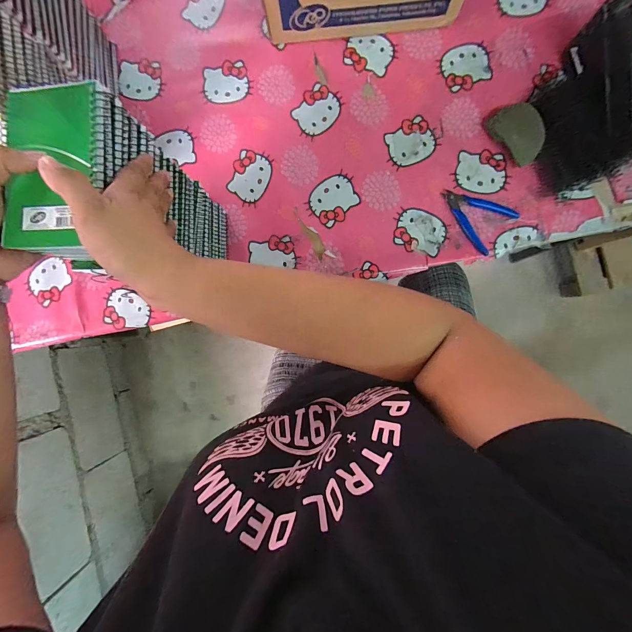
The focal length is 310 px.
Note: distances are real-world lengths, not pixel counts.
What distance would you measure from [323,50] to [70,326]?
0.641 metres

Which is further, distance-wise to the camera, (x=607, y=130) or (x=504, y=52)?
(x=504, y=52)

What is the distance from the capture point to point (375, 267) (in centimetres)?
51.3

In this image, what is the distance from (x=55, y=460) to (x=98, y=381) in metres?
0.290

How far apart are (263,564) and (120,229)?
0.236m

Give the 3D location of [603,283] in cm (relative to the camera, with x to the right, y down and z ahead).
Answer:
(100.5, -11.4, 108.4)

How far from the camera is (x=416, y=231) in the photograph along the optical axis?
51.2 centimetres

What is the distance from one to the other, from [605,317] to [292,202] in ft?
4.035

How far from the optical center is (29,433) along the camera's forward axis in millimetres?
843

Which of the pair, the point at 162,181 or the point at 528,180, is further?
the point at 528,180

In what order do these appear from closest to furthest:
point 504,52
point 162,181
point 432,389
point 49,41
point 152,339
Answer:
point 432,389 → point 162,181 → point 49,41 → point 504,52 → point 152,339

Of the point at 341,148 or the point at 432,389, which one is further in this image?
the point at 341,148

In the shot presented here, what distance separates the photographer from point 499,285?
1.235m

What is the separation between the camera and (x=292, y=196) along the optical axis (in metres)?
0.525

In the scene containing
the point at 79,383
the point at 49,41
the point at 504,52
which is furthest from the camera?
the point at 79,383

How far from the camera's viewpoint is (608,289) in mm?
1093

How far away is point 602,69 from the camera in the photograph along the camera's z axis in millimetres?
446

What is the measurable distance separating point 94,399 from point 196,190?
1.008 meters

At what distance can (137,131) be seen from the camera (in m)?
0.300

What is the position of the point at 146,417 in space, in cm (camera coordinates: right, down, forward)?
(-67.7, 40.6, 124.0)

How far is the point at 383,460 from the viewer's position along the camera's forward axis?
21.1cm

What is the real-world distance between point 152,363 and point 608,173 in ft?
4.602

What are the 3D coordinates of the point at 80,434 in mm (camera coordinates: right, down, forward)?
(-756, 381, 997)
